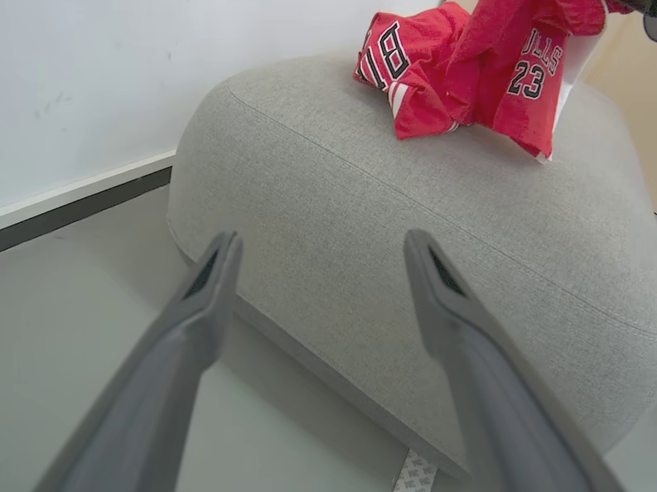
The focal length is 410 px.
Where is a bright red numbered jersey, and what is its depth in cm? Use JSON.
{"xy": [408, 45], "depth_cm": 42.5}
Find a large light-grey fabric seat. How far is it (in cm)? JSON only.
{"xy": [298, 174], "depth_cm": 40.2}
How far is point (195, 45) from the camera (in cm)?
67.5
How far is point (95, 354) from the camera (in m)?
0.500
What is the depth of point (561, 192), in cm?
40.2
